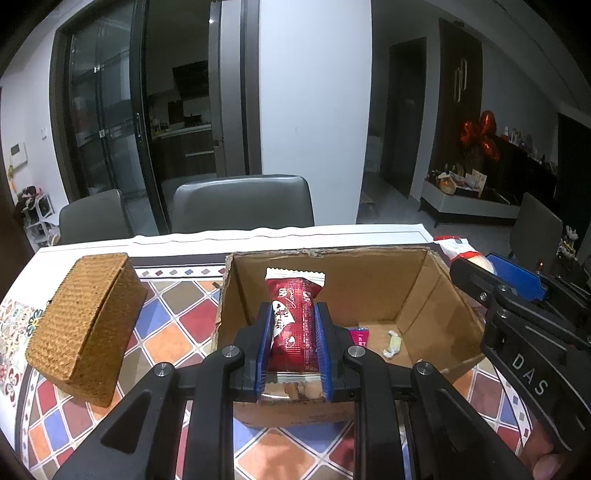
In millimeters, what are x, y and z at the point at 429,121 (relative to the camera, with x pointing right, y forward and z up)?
(1451, 1805, 1376)

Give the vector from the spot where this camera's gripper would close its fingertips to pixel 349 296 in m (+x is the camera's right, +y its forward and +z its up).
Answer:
(0.071, 0.142, -0.022)

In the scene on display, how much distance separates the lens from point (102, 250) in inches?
19.04

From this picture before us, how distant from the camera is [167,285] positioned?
0.392 m

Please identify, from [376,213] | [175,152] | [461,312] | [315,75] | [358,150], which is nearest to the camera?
[461,312]

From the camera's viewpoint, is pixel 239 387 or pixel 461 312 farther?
pixel 461 312

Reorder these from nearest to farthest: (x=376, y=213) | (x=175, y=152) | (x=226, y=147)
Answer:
(x=226, y=147) → (x=376, y=213) → (x=175, y=152)

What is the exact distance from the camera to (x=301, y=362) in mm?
95

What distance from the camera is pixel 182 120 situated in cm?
275.6

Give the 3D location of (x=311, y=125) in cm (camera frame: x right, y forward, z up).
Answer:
(10.0, 106.4, 66.1)

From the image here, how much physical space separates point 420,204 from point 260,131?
199.1 centimetres

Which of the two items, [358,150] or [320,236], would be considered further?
[358,150]

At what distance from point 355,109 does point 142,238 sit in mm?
1157

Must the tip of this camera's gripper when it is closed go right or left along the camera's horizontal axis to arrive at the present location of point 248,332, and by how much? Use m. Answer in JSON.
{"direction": "left", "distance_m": 0.019}

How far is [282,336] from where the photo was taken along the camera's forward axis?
103 mm

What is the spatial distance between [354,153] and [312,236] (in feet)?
2.918

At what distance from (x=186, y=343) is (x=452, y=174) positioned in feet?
8.112

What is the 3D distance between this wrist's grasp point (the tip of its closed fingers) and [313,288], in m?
0.019

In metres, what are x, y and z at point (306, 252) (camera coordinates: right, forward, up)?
(0.013, 0.230, -0.001)

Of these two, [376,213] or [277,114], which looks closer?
[277,114]

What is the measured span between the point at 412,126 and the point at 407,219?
1224 millimetres

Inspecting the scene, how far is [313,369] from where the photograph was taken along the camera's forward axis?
98mm

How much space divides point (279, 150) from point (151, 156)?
0.837 meters

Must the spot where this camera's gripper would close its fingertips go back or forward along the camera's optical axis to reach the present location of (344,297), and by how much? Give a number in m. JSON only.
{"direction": "forward", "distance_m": 0.143}

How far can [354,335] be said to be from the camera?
28.4 centimetres

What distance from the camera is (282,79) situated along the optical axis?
0.897m

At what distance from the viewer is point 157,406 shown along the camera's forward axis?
1.78 inches
